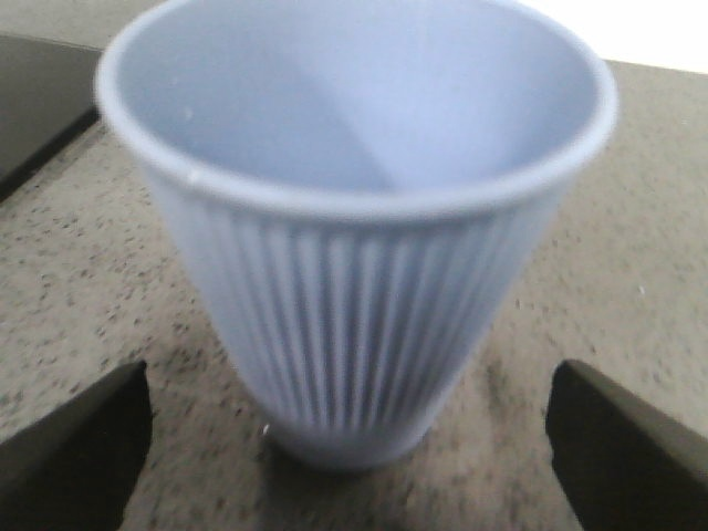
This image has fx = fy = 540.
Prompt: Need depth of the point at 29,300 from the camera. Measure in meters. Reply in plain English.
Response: The camera is separated from the point at 29,300 by 0.189 m.

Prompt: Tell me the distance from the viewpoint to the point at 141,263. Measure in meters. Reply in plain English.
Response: The range from the camera to the point at 141,263 is 0.204 m.

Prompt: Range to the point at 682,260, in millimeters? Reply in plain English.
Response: The estimated depth of the point at 682,260 from the camera is 216 mm.

